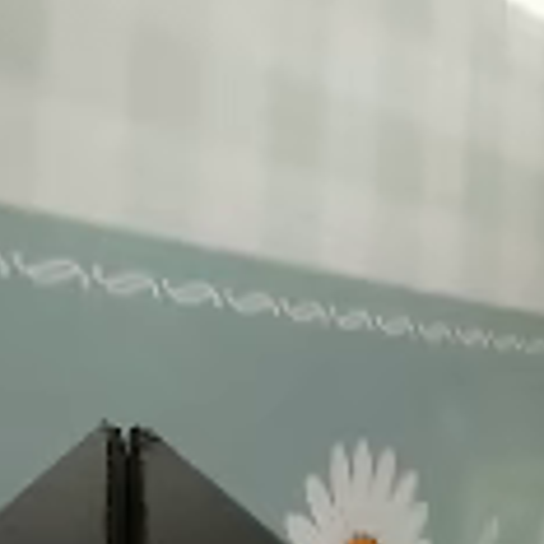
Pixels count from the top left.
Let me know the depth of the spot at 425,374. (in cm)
Around 54.5 cm.
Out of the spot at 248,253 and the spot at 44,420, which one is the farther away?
The spot at 248,253.
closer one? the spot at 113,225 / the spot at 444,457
The spot at 113,225.
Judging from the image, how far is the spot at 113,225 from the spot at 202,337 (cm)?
Around 6.1 cm.
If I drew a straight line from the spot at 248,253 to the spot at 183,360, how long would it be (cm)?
Around 5.5 cm.
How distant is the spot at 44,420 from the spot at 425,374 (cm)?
Around 23.4 cm.
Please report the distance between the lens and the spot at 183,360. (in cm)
Around 41.6 cm.
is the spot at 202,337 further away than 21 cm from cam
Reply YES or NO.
YES.
